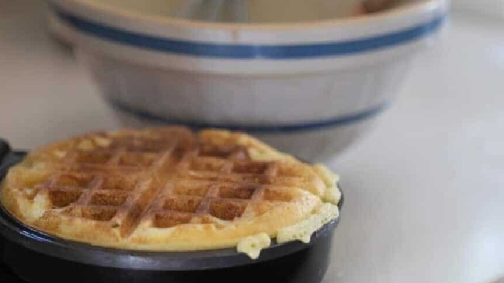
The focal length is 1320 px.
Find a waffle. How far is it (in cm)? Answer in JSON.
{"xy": [170, 192], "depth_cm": 70.6}
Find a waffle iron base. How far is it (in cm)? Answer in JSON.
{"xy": [125, 270], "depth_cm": 64.4}
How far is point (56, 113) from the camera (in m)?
0.99
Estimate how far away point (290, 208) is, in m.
0.68
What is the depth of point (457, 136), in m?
0.95
